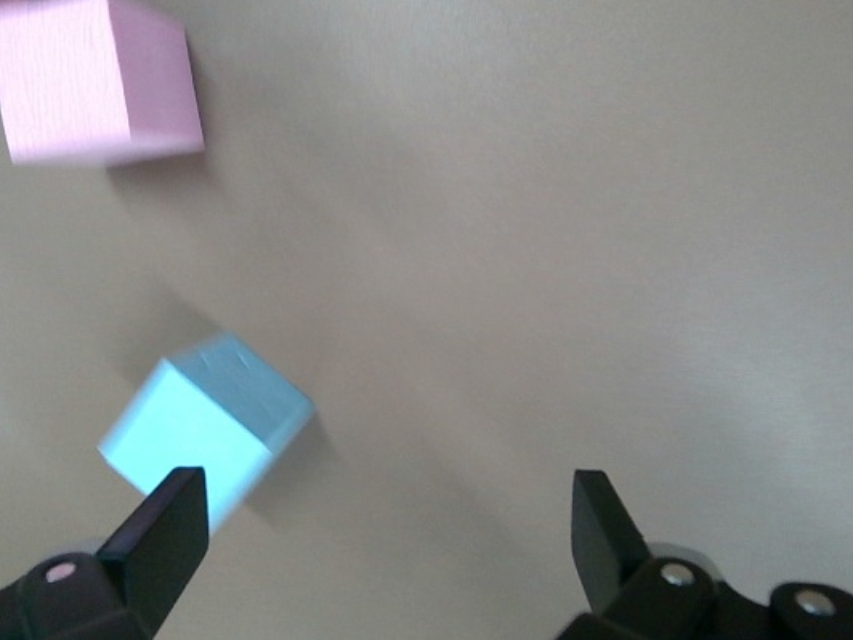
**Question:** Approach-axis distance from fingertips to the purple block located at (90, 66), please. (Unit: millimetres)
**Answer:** 107 mm

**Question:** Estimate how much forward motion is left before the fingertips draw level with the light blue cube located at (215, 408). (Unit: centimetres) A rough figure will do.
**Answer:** 11 cm

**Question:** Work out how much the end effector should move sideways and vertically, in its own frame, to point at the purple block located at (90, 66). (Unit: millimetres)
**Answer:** 132 mm left, then 139 mm up

